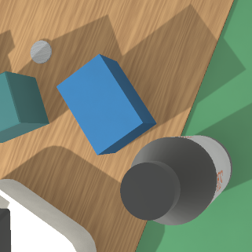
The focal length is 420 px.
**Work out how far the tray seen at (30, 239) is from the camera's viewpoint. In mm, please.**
I'd say 425 millimetres.

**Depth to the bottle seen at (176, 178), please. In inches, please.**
Close to 8.8 inches.

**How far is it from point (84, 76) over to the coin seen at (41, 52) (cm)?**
About 8.4 centimetres.

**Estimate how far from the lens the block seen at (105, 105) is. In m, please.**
Approximately 0.358 metres.

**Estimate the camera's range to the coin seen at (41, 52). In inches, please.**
The depth is 16.8 inches.

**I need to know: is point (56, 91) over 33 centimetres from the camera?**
yes

